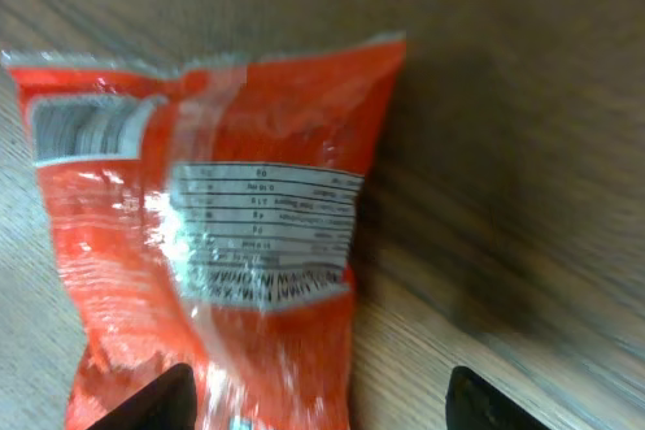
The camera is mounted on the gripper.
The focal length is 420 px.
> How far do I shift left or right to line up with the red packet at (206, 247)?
left: 2.3 cm
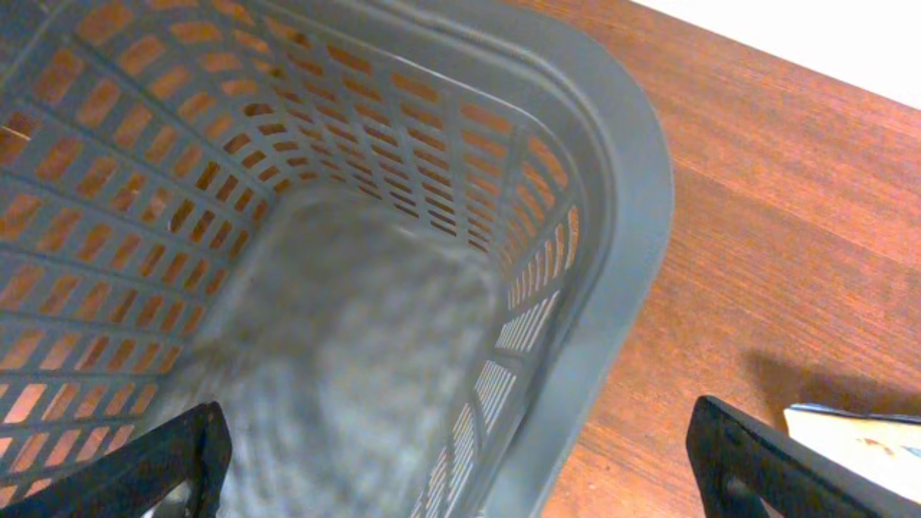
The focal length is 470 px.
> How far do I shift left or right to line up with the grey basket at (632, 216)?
right: 5.3 cm
